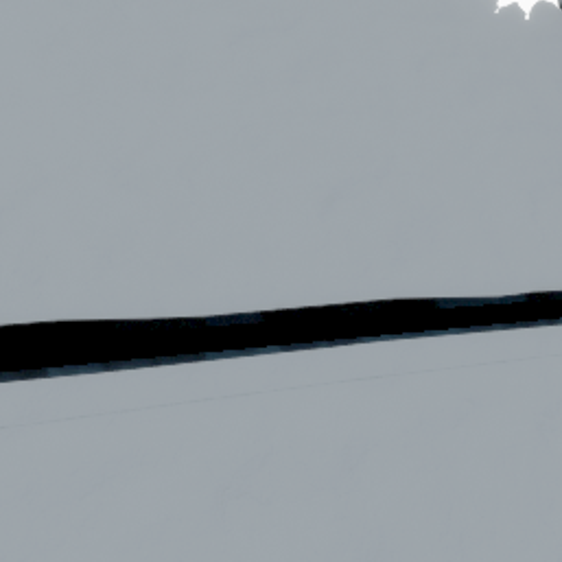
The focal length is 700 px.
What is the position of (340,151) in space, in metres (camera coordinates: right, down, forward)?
(0.14, -0.32, 1.70)

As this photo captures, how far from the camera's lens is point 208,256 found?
1281 mm

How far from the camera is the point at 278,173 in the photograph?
61.1 inches

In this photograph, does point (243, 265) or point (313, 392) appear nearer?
point (313, 392)

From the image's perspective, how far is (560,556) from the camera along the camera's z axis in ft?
3.67

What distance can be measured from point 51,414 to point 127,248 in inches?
13.8

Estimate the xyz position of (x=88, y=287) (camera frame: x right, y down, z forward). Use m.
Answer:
(-0.31, 0.01, 1.14)

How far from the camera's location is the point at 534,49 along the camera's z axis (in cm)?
270

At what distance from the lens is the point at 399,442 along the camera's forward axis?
45.5 inches

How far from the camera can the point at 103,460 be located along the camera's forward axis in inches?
37.5

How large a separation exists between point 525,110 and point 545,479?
1.43m

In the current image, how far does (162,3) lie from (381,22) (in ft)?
2.62

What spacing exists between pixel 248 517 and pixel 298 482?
0.10 m

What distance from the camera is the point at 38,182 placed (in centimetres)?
125

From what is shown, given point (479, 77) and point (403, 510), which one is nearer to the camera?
point (403, 510)

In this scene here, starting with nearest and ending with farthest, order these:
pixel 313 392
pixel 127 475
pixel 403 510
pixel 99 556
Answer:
pixel 99 556 → pixel 127 475 → pixel 403 510 → pixel 313 392

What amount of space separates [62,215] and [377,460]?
67 centimetres

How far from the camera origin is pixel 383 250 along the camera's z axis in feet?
4.88

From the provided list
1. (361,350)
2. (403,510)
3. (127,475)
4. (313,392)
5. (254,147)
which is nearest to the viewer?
(127,475)

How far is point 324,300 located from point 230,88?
0.67 m

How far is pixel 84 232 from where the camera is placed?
1204 millimetres

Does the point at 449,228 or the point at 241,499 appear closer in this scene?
the point at 241,499

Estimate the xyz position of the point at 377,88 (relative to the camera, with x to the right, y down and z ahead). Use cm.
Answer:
(28, -56, 201)
